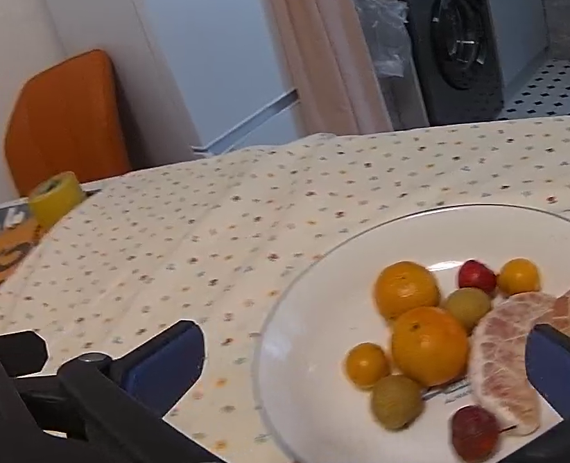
How much distance separates the camera from pixel (x=145, y=183)? 67.1 centimeters
Tell me how far into the scene pixel (x=152, y=247) sits, measured from the camera. 51.2 centimeters
Is pixel (x=216, y=133) in front of pixel (x=369, y=183), as seen from the camera? (yes/no) no
